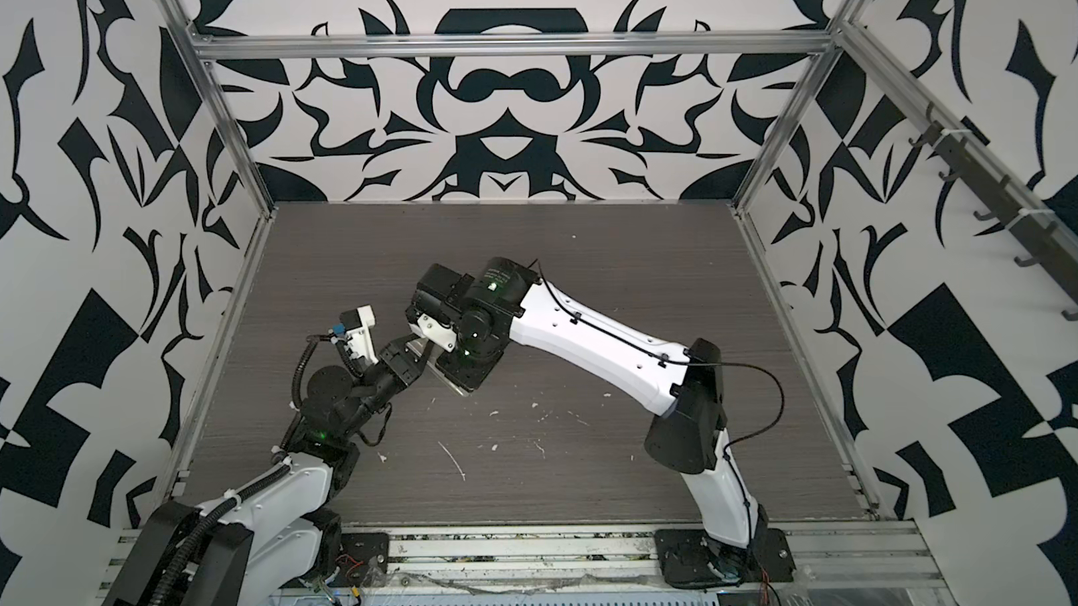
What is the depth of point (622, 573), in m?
0.746
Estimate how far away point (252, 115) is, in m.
1.078
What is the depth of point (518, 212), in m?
1.234
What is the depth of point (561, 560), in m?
0.764
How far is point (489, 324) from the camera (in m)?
0.540
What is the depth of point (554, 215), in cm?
125.3
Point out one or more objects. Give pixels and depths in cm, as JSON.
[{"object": "aluminium base rail", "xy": [844, 558], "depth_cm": 77.4}]
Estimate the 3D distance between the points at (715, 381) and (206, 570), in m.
0.518
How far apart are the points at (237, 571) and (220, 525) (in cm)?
4.3
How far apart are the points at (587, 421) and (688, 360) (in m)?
0.432
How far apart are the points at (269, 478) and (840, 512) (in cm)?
86.9
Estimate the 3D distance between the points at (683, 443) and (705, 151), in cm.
85.3
